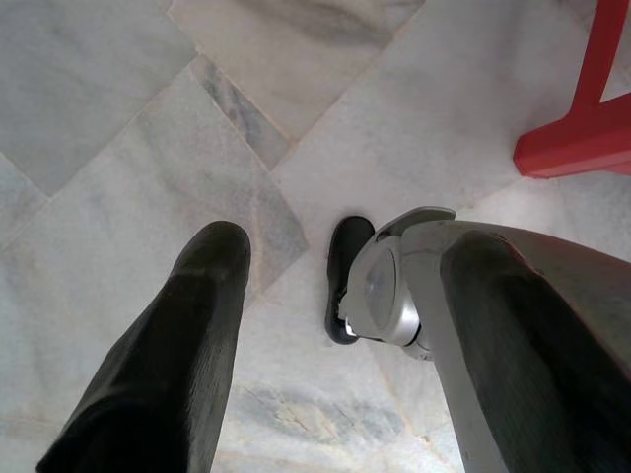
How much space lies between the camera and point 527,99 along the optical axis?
62.6 centimetres

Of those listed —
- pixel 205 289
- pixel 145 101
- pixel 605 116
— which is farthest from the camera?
pixel 145 101

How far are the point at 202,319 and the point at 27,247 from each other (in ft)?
2.284

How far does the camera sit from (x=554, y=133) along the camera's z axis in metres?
0.553

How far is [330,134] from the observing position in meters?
0.618

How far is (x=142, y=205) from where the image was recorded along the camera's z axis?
0.617m

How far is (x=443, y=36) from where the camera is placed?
61.4 centimetres

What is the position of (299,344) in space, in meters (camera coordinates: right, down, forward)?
(-0.030, 0.168, 0.637)

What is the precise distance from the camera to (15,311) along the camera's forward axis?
0.622m

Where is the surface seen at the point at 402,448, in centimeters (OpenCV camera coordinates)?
(13.7, 34.5, 65.8)

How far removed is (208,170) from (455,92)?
398 millimetres

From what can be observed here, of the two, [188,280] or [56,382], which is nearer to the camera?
[188,280]

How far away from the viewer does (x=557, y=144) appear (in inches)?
21.51

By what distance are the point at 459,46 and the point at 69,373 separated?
79.2 centimetres

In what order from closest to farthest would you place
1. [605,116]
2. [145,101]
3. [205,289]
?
[205,289]
[605,116]
[145,101]

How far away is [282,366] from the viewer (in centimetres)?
63.8

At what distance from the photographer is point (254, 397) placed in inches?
25.22

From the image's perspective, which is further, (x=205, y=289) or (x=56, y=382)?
(x=56, y=382)

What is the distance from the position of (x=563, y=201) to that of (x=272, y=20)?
0.534 m

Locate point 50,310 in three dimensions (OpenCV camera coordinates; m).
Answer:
(-0.415, 0.113, 0.625)

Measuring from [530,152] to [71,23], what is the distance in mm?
704

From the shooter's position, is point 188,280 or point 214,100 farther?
point 214,100

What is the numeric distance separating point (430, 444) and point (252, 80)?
2.111 feet
